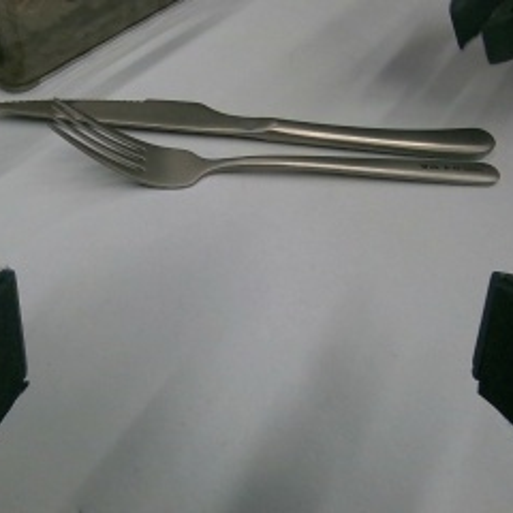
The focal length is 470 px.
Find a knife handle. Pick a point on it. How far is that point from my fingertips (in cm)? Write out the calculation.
Where the fingertips would meet: pixel (247, 287), depth ≈ 11.4 cm
Knife handle: pixel (458, 144), depth ≈ 21.3 cm
Ahead = object depth - fingertip depth = 21.3 - 11.4 = 9.9 cm
Right of the fingertips ≈ 10.6 cm
Down from the fingertips ≈ -6.0 cm
Distance = sqrt(ahead^2 + right^2 + down^2) = sqrt(9.9^2 + 10.6^2 + (-6.0)^2) = 15.7 cm
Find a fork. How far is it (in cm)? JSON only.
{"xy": [165, 167], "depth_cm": 19.1}
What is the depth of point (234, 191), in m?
0.19
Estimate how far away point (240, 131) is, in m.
0.21
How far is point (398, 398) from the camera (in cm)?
14.1
